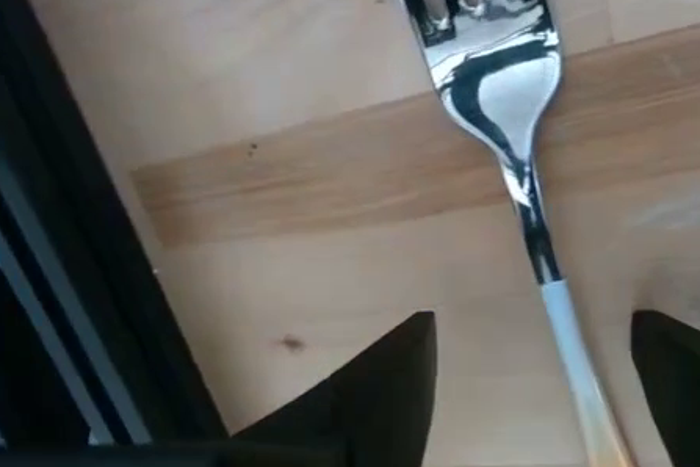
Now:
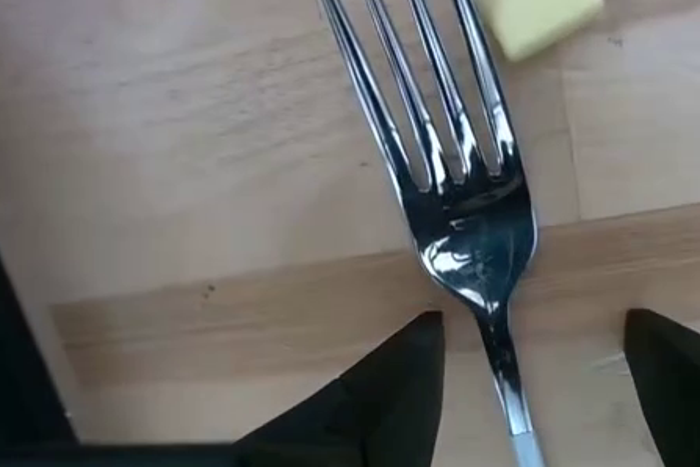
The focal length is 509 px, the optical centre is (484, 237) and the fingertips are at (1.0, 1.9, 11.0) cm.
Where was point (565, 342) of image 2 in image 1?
[604, 189]
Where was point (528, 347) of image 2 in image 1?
[561, 195]
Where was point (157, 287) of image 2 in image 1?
[208, 148]
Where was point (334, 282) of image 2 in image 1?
[363, 137]
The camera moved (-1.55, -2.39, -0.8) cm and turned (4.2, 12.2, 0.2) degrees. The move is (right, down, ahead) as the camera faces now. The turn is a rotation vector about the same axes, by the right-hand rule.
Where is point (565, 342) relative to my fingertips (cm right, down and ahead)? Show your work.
Same point in image 1: (604, 189)
Lens distortion: small
Without the rotation = (604, 189) rotated by (-4.2, -12.2, -0.2) degrees = (493, 227)
Parallax in y = 227 - 342 = -115 px
Pixels from centre = 227 - 237 = -10 px
Depth = (focal length * move down - pixels from centre * move ahead) / parallax = (509 * (-2.39) - (-10) * (-0.8)) / (-115) = (-1216.51 - 8) / (-115) = -1224.51 / (-115) = 10.6 cm
Right of the camera = (x - centre x) * depth / focal length = (565 - 484) * 10.6 / 509 = 1.7 cm
Down from the camera = (y - centre y) * depth / focal length = (342 - 237) * 10.6 / 509 = 2.2 cm
From the fingertips = (right, down, depth) - fingertips = (1.7, 2.2, 10.6) - (1.0, 1.9, 11.0) = (0.7, 0.3, -0.4) cm
If I closed now, would that point be between the fingertips? yes
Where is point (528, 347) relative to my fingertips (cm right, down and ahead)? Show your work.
Same point in image 1: (561, 195)
Lens distortion: small
Without the rotation = (561, 195) rotated by (-4.2, -12.2, -0.2) degrees = (452, 233)
Parallax in y = 233 - 347 = -114 px
Pixels from centre = 233 - 237 = -4 px
Depth = (focal length * move down - pixels from centre * move ahead) / parallax = (509 * (-2.39) - (-4) * (-0.8)) / (-114) = (-1216.51 - 3.2) / (-114) = -1219.71 / (-114) = 10.7 cm
Right of the camera = (x - centre x) * depth / focal length = (528 - 484) * 10.7 / 509 = 0.9 cm
Down from the camera = (y - centre y) * depth / focal length = (347 - 237) * 10.7 / 509 = 2.3 cm
From the fingertips = (right, down, depth) - fingertips = (0.9, 2.3, 10.7) - (1.0, 1.9, 11.0) = (-0.1, 0.4, -0.3) cm
If I closed now, would that point be between the fingertips? yes
